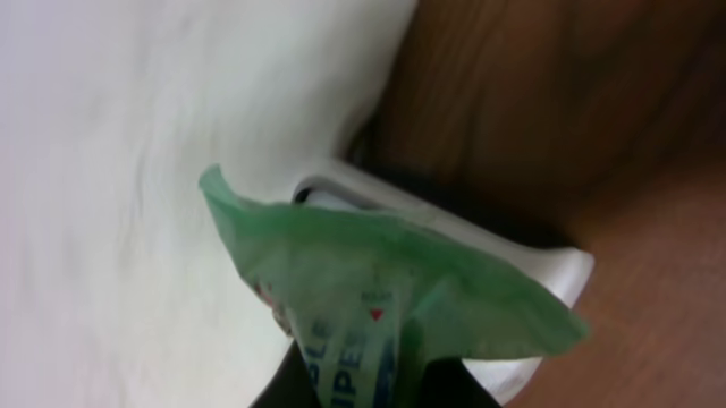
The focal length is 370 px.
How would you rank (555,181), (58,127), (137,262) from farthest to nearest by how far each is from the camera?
(137,262) > (555,181) > (58,127)

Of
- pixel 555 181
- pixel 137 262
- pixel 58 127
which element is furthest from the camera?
pixel 137 262

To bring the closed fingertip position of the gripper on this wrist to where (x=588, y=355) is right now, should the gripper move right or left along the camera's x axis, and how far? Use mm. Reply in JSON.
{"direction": "right", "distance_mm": 108}

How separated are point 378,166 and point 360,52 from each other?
0.076m

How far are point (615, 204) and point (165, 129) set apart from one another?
21.3cm

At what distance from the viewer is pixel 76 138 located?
15.9 cm

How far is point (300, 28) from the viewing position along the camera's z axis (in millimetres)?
193

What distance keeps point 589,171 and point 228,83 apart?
7.08 inches

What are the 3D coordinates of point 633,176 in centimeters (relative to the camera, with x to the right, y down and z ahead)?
(11.8, -1.1, 15.8)

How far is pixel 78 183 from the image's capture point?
169 millimetres

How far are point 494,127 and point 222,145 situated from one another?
0.149 meters

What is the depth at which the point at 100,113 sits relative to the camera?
0.521 ft

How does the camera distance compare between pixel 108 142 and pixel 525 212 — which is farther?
pixel 525 212

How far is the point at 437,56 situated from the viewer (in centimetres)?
22.3

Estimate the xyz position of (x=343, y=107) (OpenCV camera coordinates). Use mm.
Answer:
(-11, -62, 241)

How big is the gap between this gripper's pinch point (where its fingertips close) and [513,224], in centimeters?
13.2

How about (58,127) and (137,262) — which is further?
(137,262)

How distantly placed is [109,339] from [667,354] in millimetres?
297

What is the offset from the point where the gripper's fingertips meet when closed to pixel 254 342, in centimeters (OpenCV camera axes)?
(-9.4, 9.1, 23.3)

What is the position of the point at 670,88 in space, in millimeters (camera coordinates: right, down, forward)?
(127, -46, 148)

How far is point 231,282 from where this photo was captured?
0.266 meters

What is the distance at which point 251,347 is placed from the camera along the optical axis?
0.329 metres

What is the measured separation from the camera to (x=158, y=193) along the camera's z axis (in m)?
0.195

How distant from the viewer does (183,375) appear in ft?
0.962

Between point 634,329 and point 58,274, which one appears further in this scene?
point 58,274

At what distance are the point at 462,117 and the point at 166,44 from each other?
0.155m

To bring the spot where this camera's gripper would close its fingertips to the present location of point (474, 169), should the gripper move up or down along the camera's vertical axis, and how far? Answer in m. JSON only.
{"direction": "up", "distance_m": 0.054}
